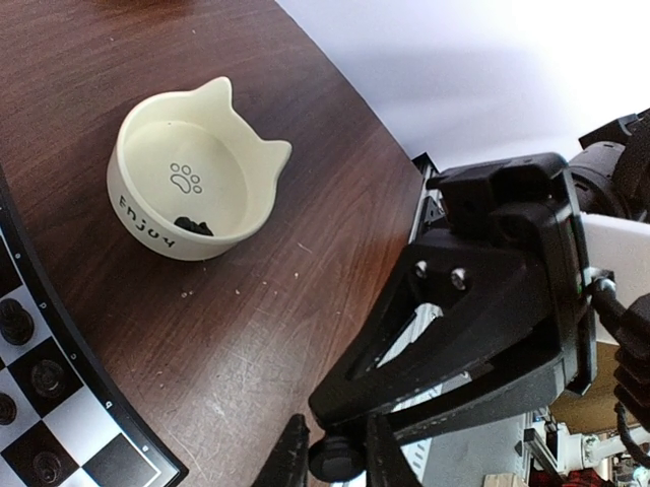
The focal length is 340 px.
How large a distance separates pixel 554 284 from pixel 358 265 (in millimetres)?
285

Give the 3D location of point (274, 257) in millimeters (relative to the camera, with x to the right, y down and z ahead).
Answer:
(-51, 3, 290)

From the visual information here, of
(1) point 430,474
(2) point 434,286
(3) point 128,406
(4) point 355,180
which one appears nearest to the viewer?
(2) point 434,286

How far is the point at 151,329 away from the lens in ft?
0.632

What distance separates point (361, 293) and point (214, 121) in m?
0.221

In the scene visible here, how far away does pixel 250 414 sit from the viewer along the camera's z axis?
219mm

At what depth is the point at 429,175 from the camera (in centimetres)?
63.5

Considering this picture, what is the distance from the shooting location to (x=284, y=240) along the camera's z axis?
305 mm

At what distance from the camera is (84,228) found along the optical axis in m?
0.179

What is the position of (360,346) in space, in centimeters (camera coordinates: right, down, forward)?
(0.9, 3.1, 11.1)

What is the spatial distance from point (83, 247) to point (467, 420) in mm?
224

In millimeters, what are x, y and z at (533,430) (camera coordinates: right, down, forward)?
(423, 376, 574)

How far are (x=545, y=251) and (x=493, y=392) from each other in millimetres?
48

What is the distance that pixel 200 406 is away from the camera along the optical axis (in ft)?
0.644

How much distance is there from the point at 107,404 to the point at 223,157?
0.679ft

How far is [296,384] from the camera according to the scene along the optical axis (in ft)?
0.846

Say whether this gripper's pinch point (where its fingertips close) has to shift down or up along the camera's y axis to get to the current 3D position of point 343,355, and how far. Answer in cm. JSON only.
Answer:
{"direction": "up", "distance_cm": 1.9}

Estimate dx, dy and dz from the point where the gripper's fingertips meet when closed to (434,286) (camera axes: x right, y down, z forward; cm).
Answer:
(3.5, -4.1, 2.8)

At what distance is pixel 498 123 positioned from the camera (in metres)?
0.558

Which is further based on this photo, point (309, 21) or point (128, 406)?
point (309, 21)

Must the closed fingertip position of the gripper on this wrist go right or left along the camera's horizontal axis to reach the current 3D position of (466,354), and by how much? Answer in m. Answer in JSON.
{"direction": "right", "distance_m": 0.036}

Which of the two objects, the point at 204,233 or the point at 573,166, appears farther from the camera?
the point at 204,233

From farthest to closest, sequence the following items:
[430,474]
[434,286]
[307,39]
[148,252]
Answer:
[307,39] > [430,474] > [148,252] > [434,286]

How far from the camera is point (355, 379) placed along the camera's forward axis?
0.320 feet

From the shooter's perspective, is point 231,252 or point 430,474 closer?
point 231,252

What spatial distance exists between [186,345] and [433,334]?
0.174 m

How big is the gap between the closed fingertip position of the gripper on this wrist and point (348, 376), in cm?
1.7
